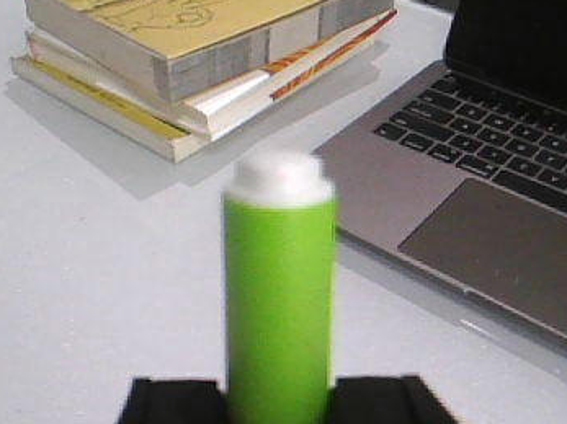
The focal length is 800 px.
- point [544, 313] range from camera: 38.9cm
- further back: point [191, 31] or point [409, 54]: point [409, 54]
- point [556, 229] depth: 43.9cm
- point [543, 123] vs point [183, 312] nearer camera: point [183, 312]
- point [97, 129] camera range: 50.3cm
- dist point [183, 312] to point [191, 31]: 17.2cm
